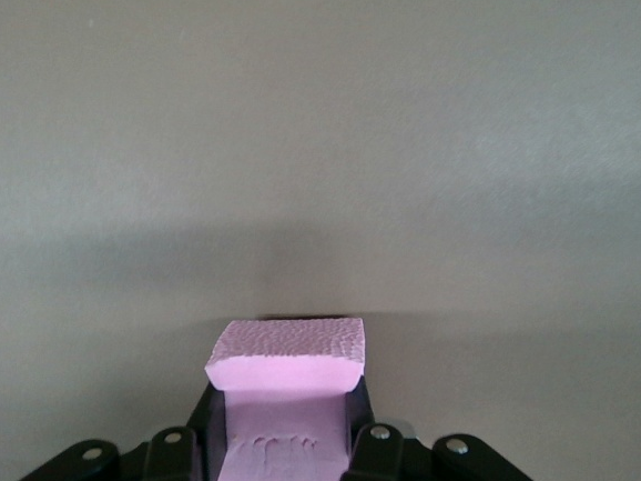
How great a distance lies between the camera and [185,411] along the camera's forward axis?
22.2cm

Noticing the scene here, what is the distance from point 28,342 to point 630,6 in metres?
0.336

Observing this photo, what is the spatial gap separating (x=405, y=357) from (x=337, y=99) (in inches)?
5.08

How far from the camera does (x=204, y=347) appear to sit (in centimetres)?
21.8

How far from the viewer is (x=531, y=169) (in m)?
0.200

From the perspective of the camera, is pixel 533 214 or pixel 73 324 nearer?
pixel 533 214

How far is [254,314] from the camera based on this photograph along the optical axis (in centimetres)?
21.5

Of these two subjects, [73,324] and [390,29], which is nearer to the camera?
[390,29]

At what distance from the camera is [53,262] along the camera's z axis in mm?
221

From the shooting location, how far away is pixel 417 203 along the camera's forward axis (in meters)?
0.205

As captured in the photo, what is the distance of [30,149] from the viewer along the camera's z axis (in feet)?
0.712

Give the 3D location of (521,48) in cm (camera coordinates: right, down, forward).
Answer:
(9.2, -8.8, 19.6)

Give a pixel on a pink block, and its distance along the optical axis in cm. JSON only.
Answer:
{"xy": [288, 356], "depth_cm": 14.4}

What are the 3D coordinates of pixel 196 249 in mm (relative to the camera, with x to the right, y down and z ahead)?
(-62, 4, 215)

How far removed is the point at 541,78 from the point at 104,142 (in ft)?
0.698

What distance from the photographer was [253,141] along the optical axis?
8.22 inches

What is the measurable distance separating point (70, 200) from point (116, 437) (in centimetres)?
12.7
